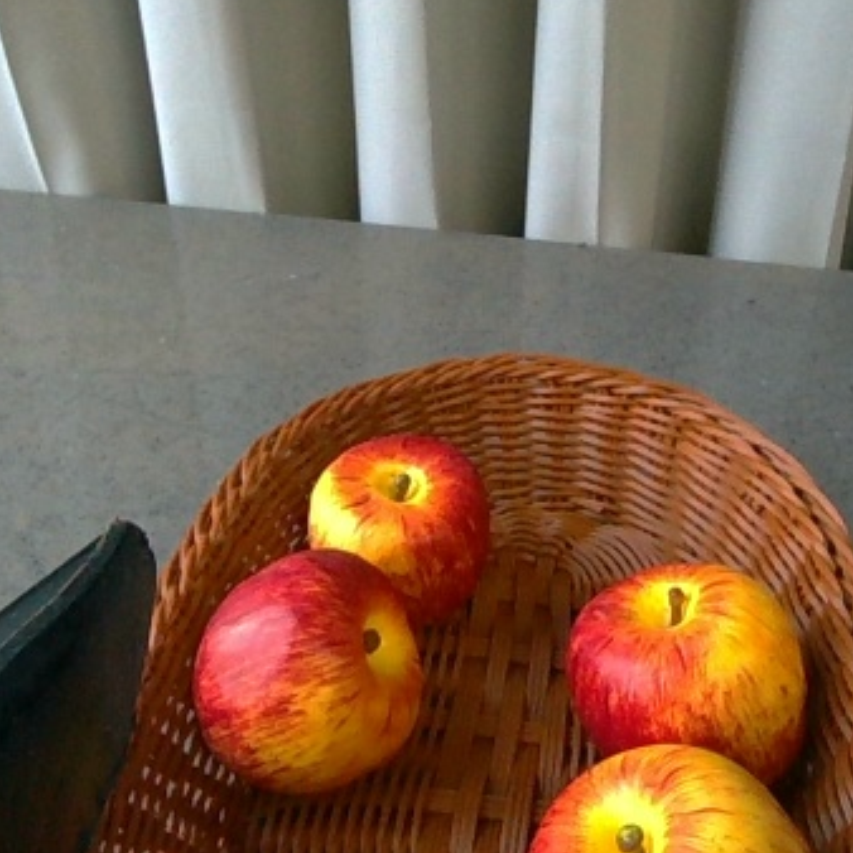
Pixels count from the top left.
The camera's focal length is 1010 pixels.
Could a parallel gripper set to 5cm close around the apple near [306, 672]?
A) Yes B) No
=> B
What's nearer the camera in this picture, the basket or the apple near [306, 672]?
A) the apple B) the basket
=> A
